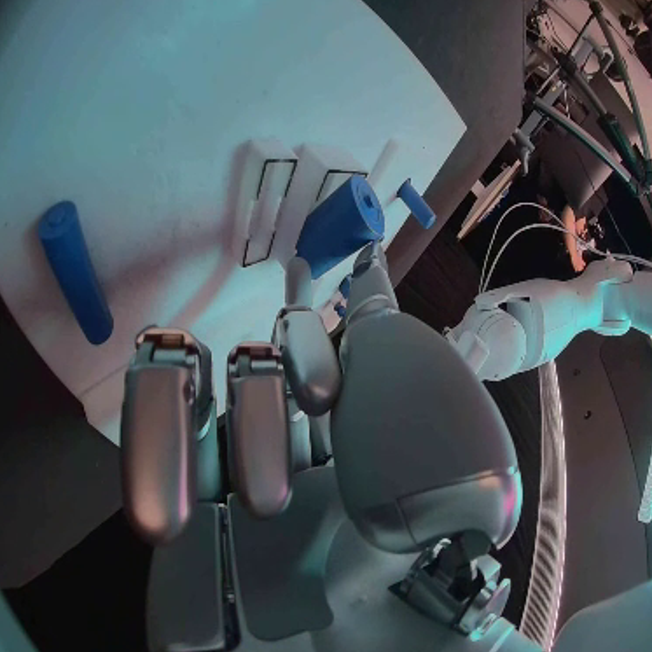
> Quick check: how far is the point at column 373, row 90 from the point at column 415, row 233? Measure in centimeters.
38.3
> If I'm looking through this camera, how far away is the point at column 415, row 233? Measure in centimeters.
45.2
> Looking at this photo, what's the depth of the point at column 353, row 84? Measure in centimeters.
9.8
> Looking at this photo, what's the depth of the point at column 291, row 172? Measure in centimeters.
10.2
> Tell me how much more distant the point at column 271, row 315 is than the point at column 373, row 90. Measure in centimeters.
11.4
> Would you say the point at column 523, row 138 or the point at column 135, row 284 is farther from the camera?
point at column 523, row 138
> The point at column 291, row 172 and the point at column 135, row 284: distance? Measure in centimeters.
8.5
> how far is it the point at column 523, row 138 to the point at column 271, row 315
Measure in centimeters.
133.8
